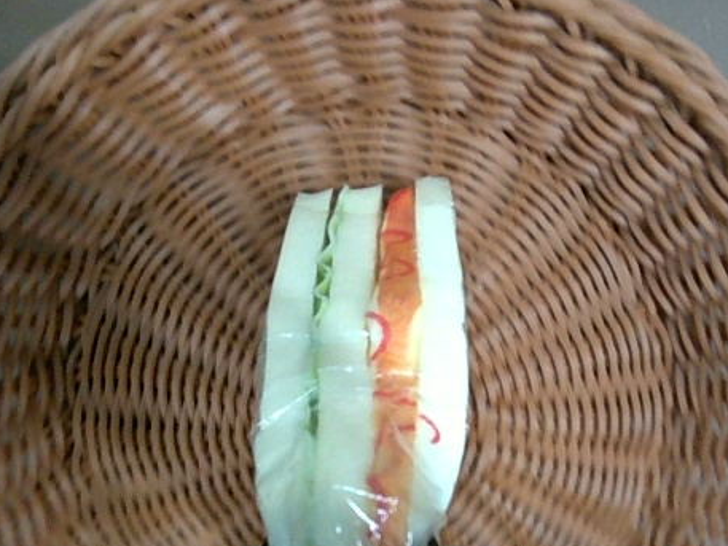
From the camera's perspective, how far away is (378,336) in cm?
14.3

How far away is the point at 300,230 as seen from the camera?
17.8cm

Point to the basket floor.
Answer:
[655, 330]

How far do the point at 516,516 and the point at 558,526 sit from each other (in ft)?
0.052

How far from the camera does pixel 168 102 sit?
0.204 metres

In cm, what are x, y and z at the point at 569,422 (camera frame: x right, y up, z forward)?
(7.4, -5.4, 21.3)

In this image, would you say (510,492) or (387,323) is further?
(510,492)

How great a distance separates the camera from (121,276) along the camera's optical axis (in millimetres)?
222

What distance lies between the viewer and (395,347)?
0.141 m

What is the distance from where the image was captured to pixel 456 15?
0.189 metres

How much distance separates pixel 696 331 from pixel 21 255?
0.736 feet

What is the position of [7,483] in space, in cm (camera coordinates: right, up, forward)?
(-11.7, -6.9, 20.4)

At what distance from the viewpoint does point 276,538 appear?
125 mm

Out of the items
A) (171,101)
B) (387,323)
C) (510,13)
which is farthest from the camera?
(171,101)

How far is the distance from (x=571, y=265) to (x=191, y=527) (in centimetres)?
16.4

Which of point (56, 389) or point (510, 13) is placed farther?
point (56, 389)

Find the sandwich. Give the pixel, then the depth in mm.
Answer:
[367,346], 142 mm

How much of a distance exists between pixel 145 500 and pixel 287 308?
0.112 metres

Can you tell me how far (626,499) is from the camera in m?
0.212
